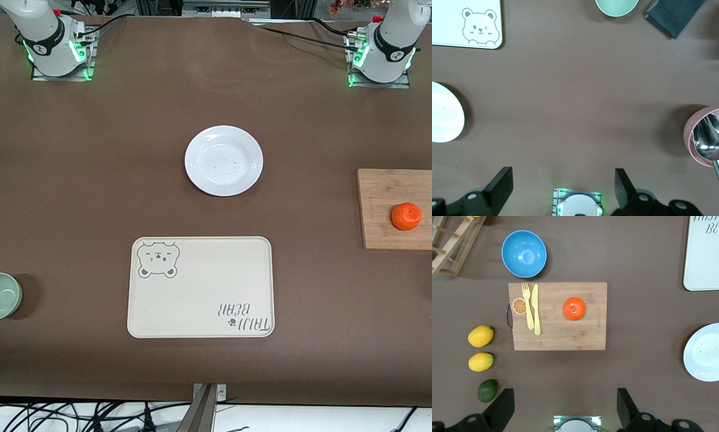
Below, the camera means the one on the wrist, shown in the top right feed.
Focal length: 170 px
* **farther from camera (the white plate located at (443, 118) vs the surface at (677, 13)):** white plate located at (443, 118)
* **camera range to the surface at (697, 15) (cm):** 49.4
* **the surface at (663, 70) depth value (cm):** 54.3
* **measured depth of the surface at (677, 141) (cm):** 60.9
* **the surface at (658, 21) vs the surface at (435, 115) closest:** surface at (658, 21)
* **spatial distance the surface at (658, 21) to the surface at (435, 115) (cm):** 79.5
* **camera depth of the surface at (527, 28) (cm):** 52.7
